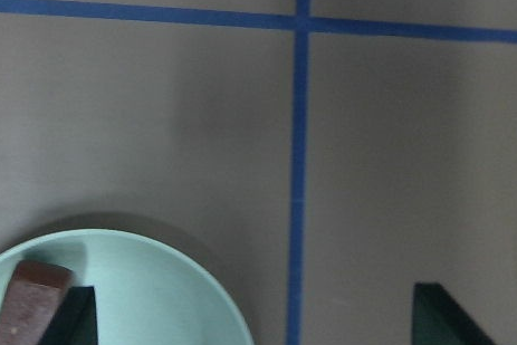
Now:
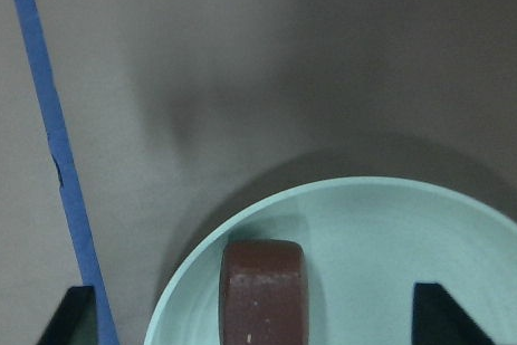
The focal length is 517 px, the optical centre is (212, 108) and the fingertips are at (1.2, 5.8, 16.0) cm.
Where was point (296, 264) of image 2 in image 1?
[61, 283]
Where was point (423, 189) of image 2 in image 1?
[171, 252]
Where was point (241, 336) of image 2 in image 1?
[9, 328]
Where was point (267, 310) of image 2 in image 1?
[31, 312]
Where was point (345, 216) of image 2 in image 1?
[116, 259]
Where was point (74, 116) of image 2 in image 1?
out of view
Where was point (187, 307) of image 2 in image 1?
out of view
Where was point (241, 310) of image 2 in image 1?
[12, 309]
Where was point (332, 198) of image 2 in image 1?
[109, 243]
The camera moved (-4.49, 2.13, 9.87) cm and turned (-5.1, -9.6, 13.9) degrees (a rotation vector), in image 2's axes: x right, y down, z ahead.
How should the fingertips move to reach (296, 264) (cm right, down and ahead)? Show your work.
Match in image 1: (61, 283)
Lens distortion: small
Corrected for the turn = (61, 283) rotated by (5.1, 9.6, -13.9) degrees = (191, 249)
Parallax in x = 191 - 296 = -105 px
Pixels from centre = 191 - 212 = -21 px
Depth = (focal length * move right - pixels from centre * move ahead) / parallax = (517 * (-4.49) - (-21) * 9.87) / (-105) = (-2321.33 - (-207.27)) / (-105) = -2114.06 / (-105) = 20.1 cm
Right of the camera = (x - centre x) * depth / focal length = (296 - 212) * 20.1 / 517 = 3.3 cm
Down from the camera = (y - centre y) * depth / focal length = (264 - 108) * 20.1 / 517 = 6.1 cm
Offset = (right, down, depth) - fingertips = (3.3, 6.1, 20.1) - (1.2, 5.8, 16.0) = (2.1, 0.3, 4.1) cm
Would closing now pinch that exact spot? no
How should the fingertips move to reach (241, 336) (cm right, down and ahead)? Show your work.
Match in image 1: (9, 328)
Lens distortion: small
Corrected for the turn = (9, 328) rotated by (5.1, 9.6, -13.9) degrees = (156, 297)
Parallax in x = 156 - 241 = -85 px
Pixels from centre = 156 - 212 = -56 px
Depth = (focal length * move right - pixels from centre * move ahead) / parallax = (517 * (-4.49) - (-56) * 9.87) / (-85) = (-2321.33 - (-552.72)) / (-85) = -1768.61 / (-85) = 20.8 cm
Right of the camera = (x - centre x) * depth / focal length = (241 - 212) * 20.8 / 517 = 1.2 cm
Down from the camera = (y - centre y) * depth / focal length = (336 - 108) * 20.8 / 517 = 9.2 cm
Offset = (right, down, depth) - fingertips = (1.2, 9.2, 20.8) - (1.2, 5.8, 16.0) = (0.0, 3.4, 4.8) cm
Would closing now pinch that exact spot? no
